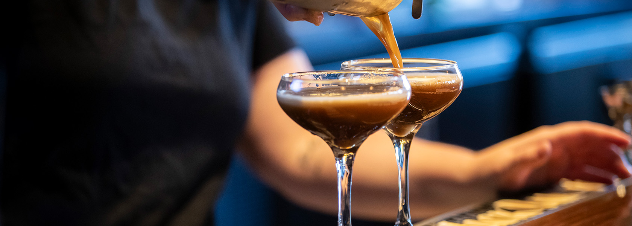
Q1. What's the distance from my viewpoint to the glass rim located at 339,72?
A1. 55.3 centimetres

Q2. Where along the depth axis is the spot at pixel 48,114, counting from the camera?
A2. 71.8 centimetres

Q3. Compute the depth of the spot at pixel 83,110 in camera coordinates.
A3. 72.3 centimetres

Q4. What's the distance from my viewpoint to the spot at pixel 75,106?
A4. 72.1 centimetres

